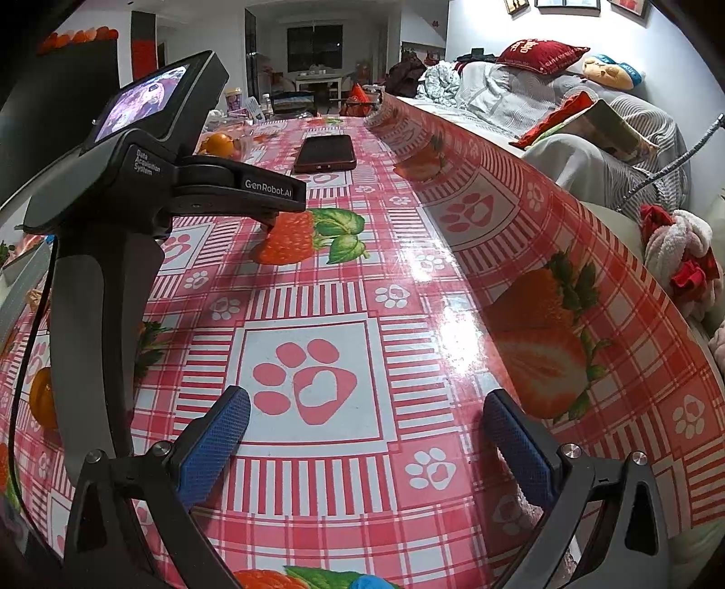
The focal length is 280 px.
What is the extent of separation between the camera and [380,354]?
13.0cm

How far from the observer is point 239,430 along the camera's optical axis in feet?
0.310

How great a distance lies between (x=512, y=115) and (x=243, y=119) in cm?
147.8

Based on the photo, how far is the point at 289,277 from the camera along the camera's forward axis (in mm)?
166

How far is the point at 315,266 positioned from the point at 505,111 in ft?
6.119

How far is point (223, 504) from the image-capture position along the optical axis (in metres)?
0.078

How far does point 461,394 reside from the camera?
0.375 ft

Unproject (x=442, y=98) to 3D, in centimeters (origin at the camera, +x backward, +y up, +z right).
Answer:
(-184.4, 181.7, 66.6)

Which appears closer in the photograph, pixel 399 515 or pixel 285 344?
pixel 399 515

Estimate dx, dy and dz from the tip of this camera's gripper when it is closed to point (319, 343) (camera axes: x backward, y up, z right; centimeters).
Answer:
(-0.5, 2.0, -2.3)

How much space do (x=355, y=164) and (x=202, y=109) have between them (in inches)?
9.13

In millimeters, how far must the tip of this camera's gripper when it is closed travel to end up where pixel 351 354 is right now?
17

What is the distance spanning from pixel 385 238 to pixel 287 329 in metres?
0.098

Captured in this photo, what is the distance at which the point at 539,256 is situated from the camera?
0.453 ft

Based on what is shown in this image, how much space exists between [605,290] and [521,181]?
0.304 feet

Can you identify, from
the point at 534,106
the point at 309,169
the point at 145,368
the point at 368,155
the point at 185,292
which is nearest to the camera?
the point at 145,368

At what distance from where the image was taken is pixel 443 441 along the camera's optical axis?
10.0 cm

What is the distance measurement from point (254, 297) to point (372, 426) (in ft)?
0.324

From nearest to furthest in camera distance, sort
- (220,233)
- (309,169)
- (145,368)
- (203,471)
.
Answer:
(203,471) → (145,368) → (220,233) → (309,169)

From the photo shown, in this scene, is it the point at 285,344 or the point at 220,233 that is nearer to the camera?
the point at 285,344

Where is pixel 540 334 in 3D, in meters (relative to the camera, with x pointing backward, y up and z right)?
(-0.121, -0.012, 0.089)

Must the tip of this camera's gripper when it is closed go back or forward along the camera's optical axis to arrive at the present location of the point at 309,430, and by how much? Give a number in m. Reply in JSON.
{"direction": "back", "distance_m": 0.025}

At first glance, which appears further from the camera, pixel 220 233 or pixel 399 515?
pixel 220 233

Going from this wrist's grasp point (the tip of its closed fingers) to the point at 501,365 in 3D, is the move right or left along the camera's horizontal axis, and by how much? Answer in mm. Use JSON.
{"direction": "right", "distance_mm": 65}

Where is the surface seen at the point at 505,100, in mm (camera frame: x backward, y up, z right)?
(-1269, 1356, 907)

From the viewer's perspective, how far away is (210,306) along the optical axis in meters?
0.148

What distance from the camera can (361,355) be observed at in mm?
130
